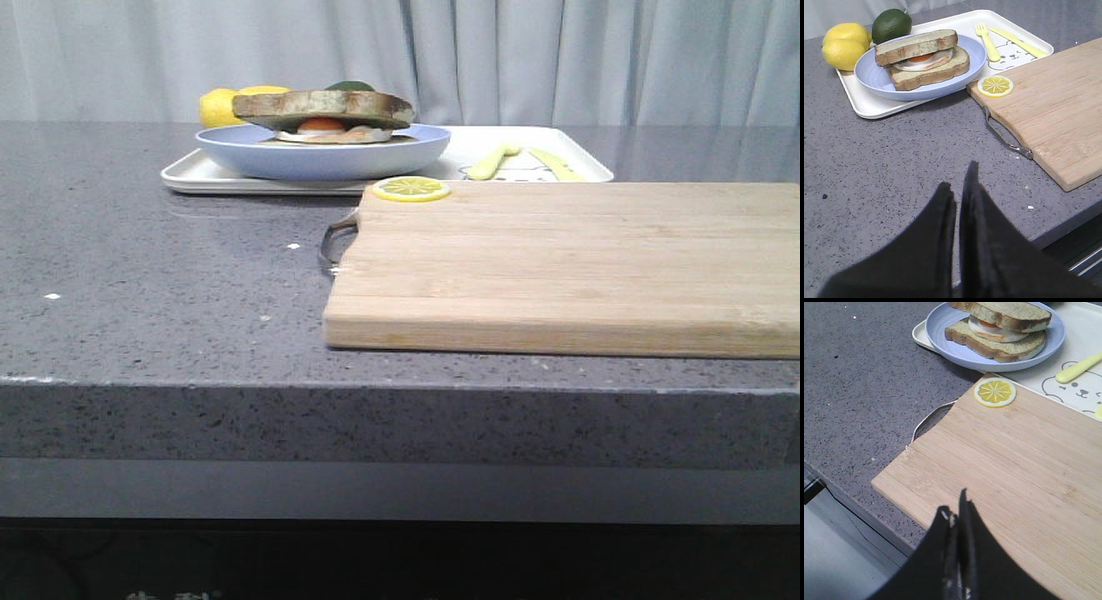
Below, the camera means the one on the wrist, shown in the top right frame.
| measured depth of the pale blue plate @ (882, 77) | 21 in |
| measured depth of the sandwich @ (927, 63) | 19 in |
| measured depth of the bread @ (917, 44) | 18 in |
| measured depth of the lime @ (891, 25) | 23 in |
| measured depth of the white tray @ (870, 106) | 19 in |
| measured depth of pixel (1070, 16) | 27 in |
